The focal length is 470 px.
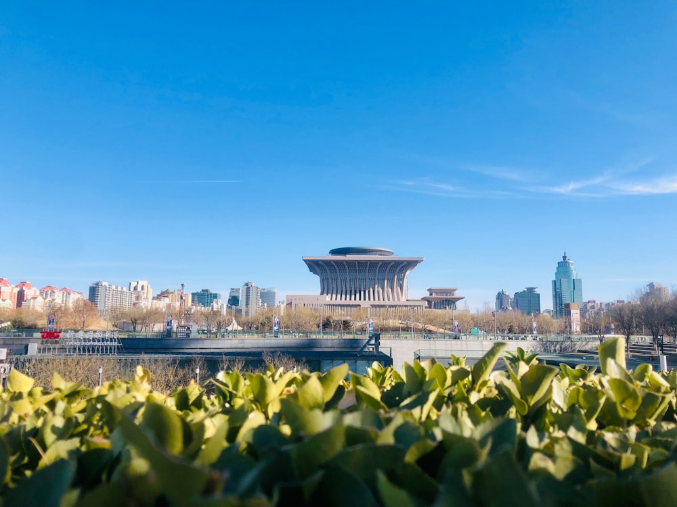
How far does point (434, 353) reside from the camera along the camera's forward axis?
2102cm

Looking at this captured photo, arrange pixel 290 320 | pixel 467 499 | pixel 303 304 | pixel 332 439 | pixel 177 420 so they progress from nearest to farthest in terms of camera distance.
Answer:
pixel 467 499 < pixel 332 439 < pixel 177 420 < pixel 290 320 < pixel 303 304

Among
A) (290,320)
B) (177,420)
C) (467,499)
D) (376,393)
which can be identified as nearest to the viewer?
(467,499)

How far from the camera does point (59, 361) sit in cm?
1923

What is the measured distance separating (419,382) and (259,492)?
1513 mm

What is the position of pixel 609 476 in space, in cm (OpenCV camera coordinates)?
(71, 58, 122)

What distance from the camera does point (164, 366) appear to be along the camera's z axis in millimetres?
21391

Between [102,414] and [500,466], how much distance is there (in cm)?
149

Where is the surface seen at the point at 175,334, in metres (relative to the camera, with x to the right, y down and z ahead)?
(-12.64, 6.30, 36.00)

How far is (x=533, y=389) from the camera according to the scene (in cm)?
193

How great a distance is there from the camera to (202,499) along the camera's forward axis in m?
0.77

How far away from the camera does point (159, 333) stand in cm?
3581

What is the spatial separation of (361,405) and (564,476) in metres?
0.83

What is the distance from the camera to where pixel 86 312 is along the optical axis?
53.6 meters

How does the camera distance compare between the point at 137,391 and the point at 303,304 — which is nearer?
the point at 137,391

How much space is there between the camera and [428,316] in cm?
5950

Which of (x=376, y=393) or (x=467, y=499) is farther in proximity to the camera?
(x=376, y=393)

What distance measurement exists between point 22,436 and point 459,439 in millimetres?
1432

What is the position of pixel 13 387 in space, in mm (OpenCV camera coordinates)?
(-1760, 725, 2525)

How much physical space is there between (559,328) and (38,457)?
74.0 m

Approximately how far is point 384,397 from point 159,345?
110 feet

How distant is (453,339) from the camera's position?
34531 millimetres

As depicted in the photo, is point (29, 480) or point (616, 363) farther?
point (616, 363)
